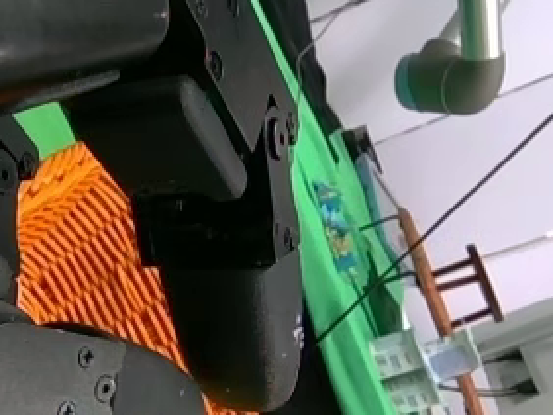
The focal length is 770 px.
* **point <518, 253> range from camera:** 1.994 metres.
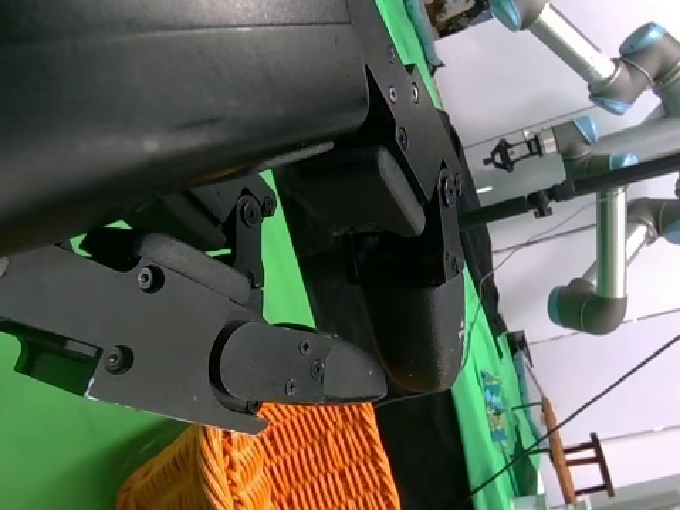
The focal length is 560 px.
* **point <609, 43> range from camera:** 1.604 metres.
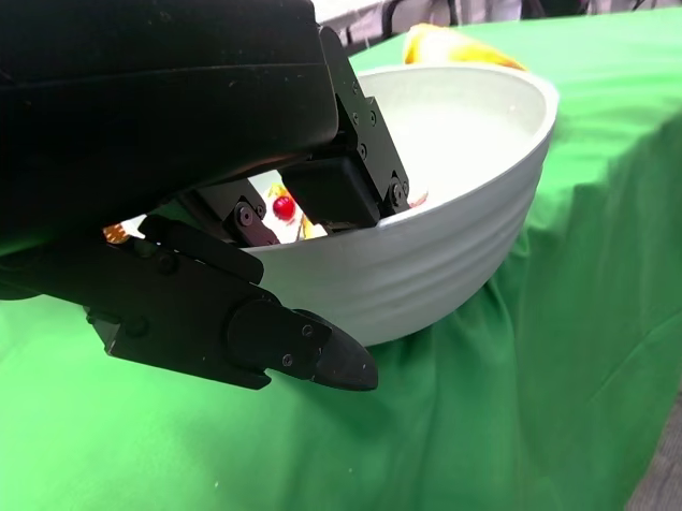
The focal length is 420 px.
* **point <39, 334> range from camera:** 0.292 metres.
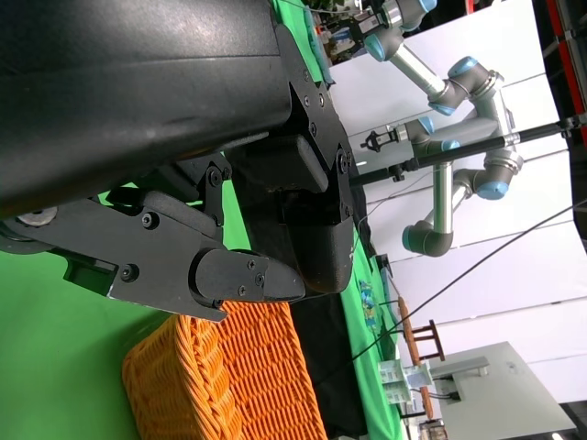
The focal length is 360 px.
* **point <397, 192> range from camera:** 1.801 metres.
